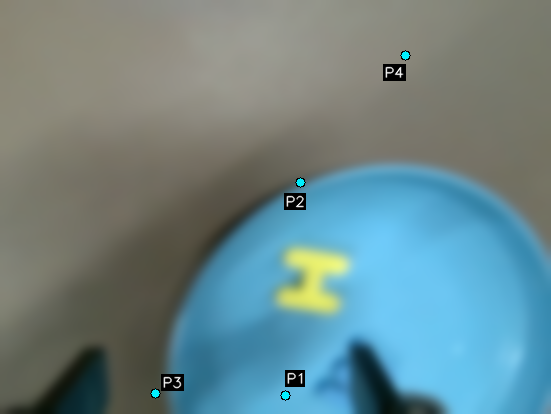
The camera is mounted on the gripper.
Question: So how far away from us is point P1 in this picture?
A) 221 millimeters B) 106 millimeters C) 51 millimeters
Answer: A)

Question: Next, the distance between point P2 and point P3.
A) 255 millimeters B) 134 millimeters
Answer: B)

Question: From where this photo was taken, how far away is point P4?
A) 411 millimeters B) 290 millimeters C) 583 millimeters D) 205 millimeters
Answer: D)

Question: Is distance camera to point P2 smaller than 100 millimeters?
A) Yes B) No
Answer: B)

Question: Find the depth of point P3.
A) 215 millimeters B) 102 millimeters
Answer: A)

